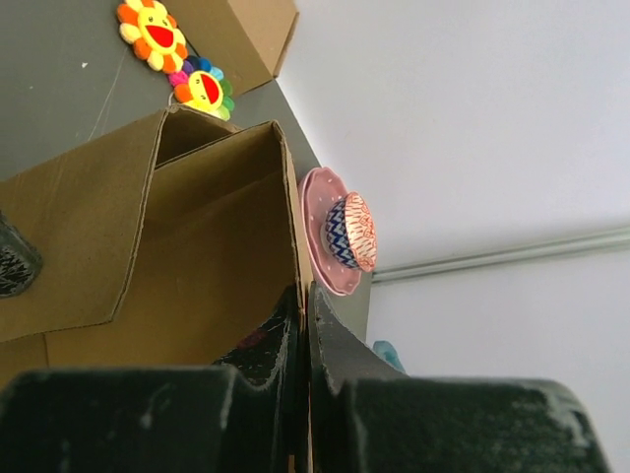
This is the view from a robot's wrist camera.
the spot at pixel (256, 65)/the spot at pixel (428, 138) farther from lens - The spot at pixel (428, 138)
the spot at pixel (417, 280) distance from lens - 33.6 inches
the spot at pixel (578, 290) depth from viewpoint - 26.7 inches
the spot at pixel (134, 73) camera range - 13.0 inches
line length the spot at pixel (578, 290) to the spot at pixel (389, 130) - 17.3 inches
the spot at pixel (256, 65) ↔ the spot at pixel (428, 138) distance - 13.3 inches
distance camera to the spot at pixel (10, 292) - 3.9 inches
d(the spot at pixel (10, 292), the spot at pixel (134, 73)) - 11.5 inches
